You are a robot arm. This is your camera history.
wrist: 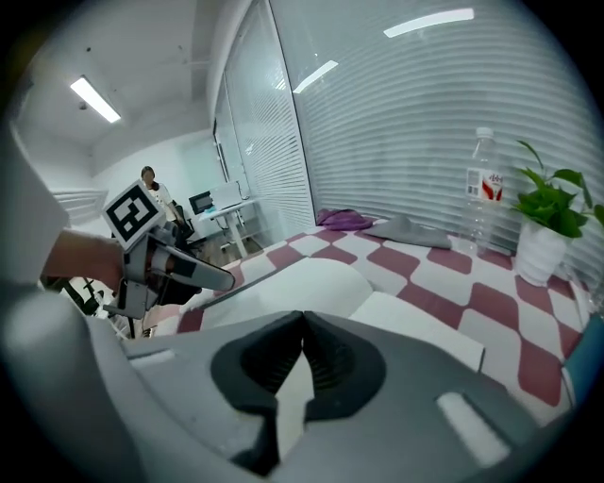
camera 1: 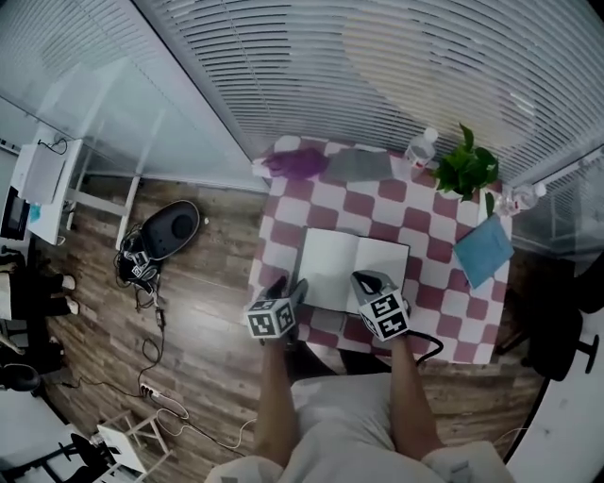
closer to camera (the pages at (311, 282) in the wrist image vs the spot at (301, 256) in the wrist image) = pages at (311, 282) in the wrist image
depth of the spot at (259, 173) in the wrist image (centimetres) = 108.3
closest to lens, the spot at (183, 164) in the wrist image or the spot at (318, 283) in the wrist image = spot at (318, 283) in the wrist image
